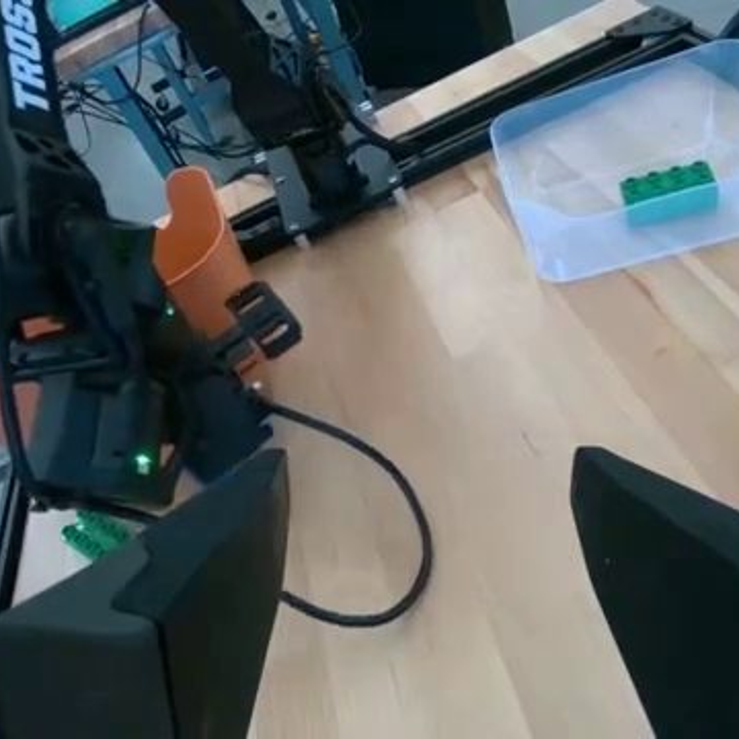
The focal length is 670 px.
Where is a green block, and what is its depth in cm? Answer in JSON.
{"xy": [670, 193], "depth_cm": 43.8}
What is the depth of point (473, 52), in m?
2.349
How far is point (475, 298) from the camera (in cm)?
52.2
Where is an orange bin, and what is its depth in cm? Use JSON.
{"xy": [191, 278], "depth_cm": 47.7}
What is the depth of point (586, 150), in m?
0.593
